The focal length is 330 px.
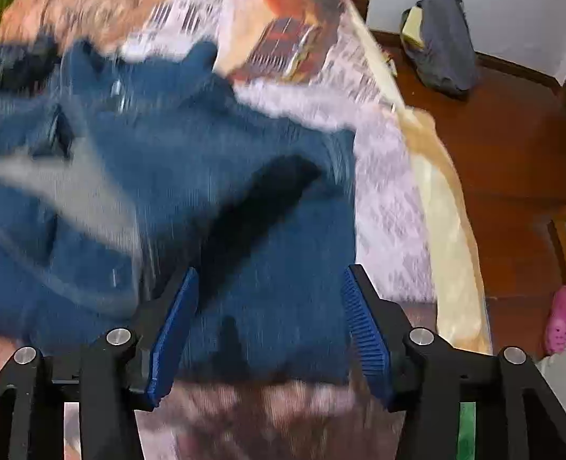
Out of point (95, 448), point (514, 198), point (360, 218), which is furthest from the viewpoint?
point (514, 198)

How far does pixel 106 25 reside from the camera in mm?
475

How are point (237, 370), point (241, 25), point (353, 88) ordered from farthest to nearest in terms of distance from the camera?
point (241, 25), point (353, 88), point (237, 370)

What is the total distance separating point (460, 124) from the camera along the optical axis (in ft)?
3.653

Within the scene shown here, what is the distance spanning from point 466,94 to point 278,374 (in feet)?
4.857

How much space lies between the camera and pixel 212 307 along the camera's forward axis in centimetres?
17.8

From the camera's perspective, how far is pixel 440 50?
1.092 meters

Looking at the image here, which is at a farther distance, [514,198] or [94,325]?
[514,198]

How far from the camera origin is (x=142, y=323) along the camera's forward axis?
0.082 metres

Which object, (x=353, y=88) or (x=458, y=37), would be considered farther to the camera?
(x=458, y=37)

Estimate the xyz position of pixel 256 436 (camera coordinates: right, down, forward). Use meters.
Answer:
(-0.014, 0.121, 0.166)

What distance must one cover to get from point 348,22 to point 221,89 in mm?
390

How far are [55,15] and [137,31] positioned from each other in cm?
26.1

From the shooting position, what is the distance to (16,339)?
149 millimetres

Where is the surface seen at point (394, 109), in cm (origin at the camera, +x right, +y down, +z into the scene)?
(12.8, -13.4, 34.3)

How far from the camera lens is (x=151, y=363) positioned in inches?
2.76

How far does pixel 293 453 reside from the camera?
16.3cm

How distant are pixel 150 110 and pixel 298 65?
239 mm

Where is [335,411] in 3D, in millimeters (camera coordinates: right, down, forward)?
(33, 110, 177)

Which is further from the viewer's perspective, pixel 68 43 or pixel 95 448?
pixel 68 43

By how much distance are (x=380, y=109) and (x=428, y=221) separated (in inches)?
5.76

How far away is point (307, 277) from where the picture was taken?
19.3cm

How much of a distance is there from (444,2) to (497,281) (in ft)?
3.543
